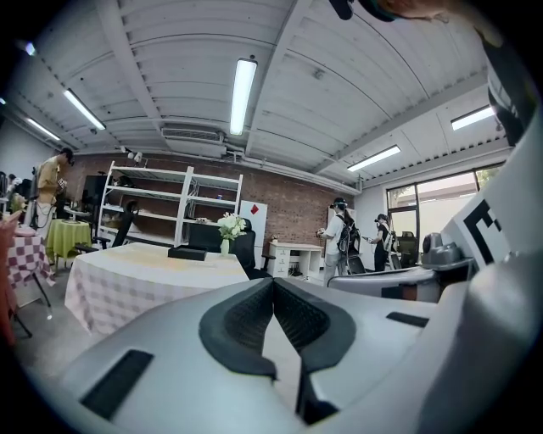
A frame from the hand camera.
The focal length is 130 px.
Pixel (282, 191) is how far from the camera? 3.3 m.
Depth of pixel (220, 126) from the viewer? 2.1 m.
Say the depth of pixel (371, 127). 1.6 m.
